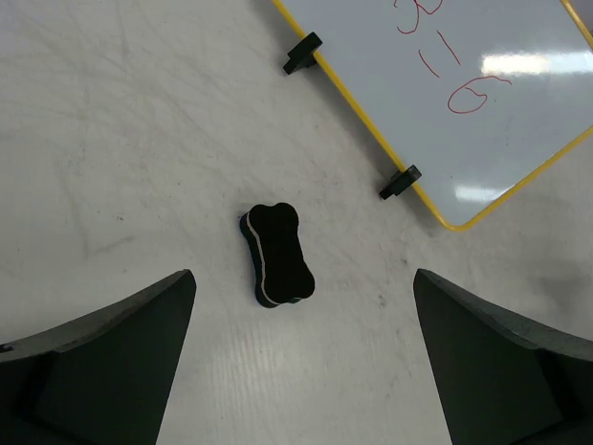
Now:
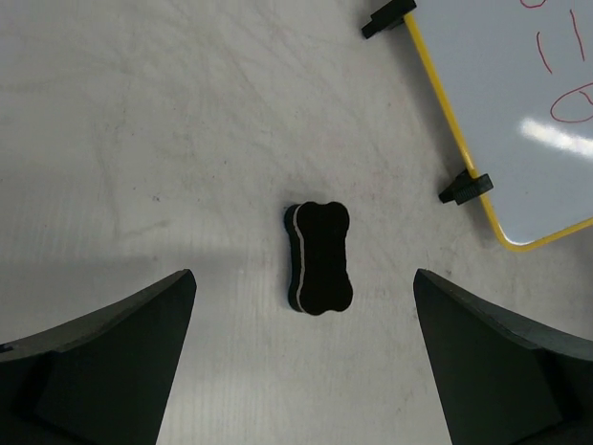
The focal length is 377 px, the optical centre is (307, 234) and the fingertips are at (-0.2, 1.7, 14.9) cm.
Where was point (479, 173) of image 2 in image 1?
[407, 166]
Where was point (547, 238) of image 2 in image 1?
[481, 214]
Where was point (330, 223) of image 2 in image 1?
[280, 220]
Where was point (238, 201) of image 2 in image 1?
[195, 215]
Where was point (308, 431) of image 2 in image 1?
[300, 426]
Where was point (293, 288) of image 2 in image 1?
[257, 284]
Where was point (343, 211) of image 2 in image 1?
[291, 209]
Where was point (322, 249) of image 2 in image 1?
[277, 243]
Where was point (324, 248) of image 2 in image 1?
[279, 242]
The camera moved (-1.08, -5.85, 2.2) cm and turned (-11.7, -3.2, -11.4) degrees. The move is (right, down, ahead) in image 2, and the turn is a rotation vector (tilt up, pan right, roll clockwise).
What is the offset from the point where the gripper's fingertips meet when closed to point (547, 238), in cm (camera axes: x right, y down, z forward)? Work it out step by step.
Same point in image 1: (481, 214)
Lens distortion: small
With the camera's turn undone = (481, 214) rotated by (11.7, 3.2, 11.4) degrees = (520, 173)
Disparity in y = 173 - 238 = -65 px
Pixels from centre = 173 - 234 = -61 px
Depth = (focal length * move down - pixels from centre * move ahead) / disparity = (377 * (-5.85) - (-61) * 2.2) / (-65) = (-2205.45 - (-134.2)) / (-65) = -2071.25 / (-65) = 31.9 cm
Right of the camera ~ 20.6 cm
Down from the camera ~ 0.3 cm
From the fingertips = (right, down, depth) - fingertips = (20.6, 0.3, 31.9) - (-0.2, 1.7, 14.9) = (20.8, -1.4, 17.0) cm
Between the fingers? no
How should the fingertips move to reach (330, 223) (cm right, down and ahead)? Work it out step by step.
Same point in image 1: (280, 220)
Lens distortion: small
With the camera's turn undone = (280, 220) rotated by (11.7, 3.2, 11.4) degrees = (312, 139)
Disparity in y = 139 - 223 = -84 px
Pixels from centre = 139 - 234 = -95 px
Depth = (focal length * move down - pixels from centre * move ahead) / disparity = (377 * (-5.85) - (-95) * 2.2) / (-84) = (-2205.45 - (-209)) / (-84) = -1996.45 / (-84) = 23.8 cm
Right of the camera = (x - centre x) * depth / focal length = (330 - 307) * 23.8 / 377 = 1.5 cm
Down from the camera = (y - centre y) * depth / focal length = (223 - 234) * 23.8 / 377 = -0.7 cm
From the fingertips = (right, down, depth) - fingertips = (1.5, -0.7, 23.8) - (-0.2, 1.7, 14.9) = (1.7, -2.4, 8.9) cm
Between the fingers? no
